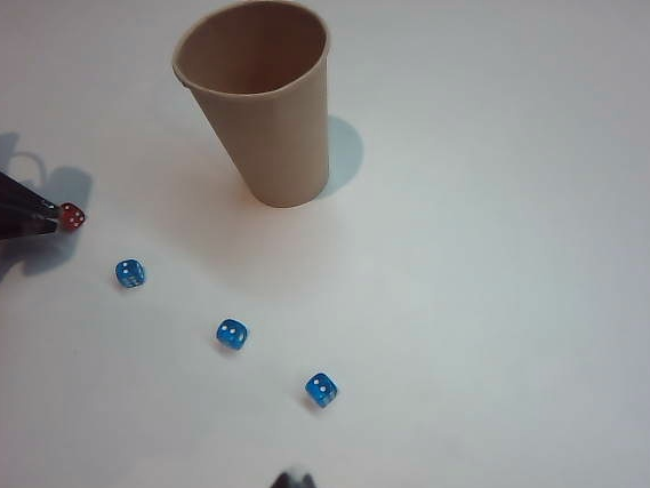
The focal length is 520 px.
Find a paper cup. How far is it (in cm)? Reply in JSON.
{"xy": [262, 114], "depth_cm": 24.2}
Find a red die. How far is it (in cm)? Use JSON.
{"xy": [74, 215], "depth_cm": 31.6}
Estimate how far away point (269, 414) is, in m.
0.251
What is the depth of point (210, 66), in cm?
27.4
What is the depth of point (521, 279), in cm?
27.4
